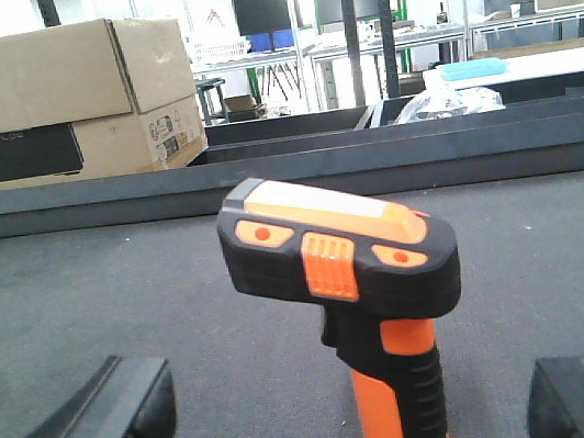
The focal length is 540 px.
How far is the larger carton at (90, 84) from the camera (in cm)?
81.7
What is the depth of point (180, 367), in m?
0.47
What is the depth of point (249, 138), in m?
1.67
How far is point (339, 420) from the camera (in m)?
0.38
